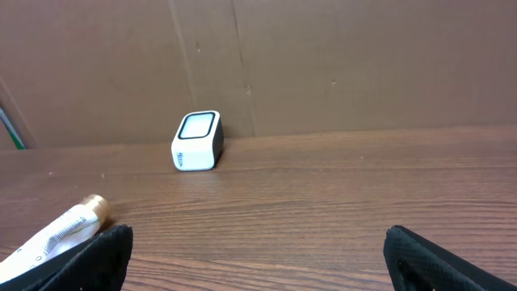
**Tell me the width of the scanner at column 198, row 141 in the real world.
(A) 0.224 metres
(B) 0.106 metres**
B

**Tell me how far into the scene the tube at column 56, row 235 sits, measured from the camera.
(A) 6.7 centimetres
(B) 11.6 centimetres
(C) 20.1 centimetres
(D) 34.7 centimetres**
D

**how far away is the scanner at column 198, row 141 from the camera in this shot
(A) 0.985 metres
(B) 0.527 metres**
B

